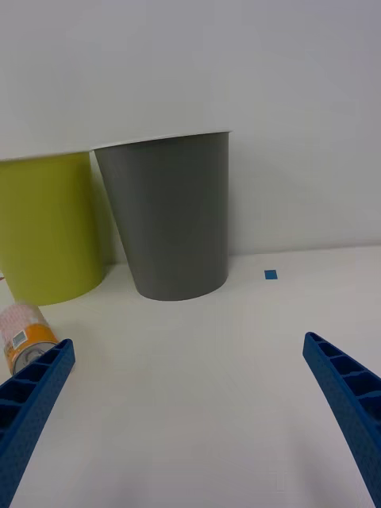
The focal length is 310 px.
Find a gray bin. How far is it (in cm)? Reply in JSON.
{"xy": [170, 218], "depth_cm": 41.4}
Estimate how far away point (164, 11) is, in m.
0.477
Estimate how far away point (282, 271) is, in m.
0.521
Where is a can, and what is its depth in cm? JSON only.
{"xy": [21, 334], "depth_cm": 32.3}
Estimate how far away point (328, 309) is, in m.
0.391
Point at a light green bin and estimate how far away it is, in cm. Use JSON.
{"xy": [49, 228], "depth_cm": 46.4}
